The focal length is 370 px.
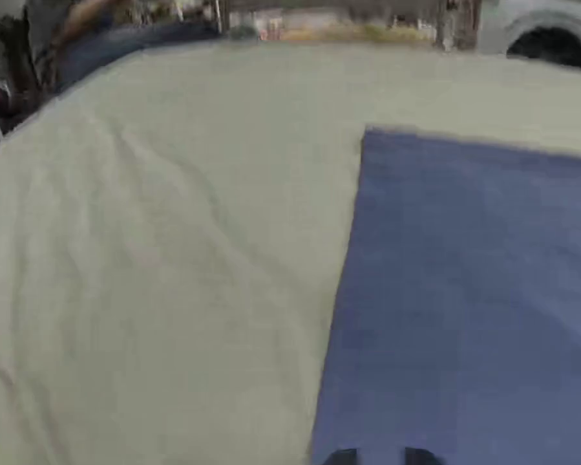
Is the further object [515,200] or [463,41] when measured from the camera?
[463,41]

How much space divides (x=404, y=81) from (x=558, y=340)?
49.8 centimetres

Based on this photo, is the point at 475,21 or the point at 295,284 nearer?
the point at 295,284

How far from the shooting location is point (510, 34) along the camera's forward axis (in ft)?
3.230

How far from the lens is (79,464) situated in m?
0.172

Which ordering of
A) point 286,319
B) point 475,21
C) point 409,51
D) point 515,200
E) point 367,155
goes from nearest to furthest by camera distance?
point 286,319
point 515,200
point 367,155
point 409,51
point 475,21

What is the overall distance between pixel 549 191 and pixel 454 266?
0.550ft

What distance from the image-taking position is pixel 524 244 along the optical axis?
257 millimetres

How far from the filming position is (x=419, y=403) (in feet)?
0.577

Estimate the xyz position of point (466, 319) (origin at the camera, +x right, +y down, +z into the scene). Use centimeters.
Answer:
(11.3, 5.5, 21.3)

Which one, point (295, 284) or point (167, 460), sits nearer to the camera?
point (167, 460)

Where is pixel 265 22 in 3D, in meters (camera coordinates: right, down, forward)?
(-0.190, -1.162, 1.876)

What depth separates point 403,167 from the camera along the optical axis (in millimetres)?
348

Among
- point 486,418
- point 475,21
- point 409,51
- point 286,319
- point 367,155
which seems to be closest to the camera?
point 486,418

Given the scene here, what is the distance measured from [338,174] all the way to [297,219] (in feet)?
0.250

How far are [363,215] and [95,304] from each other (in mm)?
226

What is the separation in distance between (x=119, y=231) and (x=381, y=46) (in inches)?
29.00

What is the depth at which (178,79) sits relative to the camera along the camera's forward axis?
67.7cm

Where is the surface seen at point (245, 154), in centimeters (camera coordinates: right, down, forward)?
(-5.0, -8.4, 39.7)

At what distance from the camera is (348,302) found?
0.771ft

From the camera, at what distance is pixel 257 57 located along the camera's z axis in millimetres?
752

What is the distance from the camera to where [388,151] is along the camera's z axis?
371 mm

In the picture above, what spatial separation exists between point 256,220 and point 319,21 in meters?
1.729
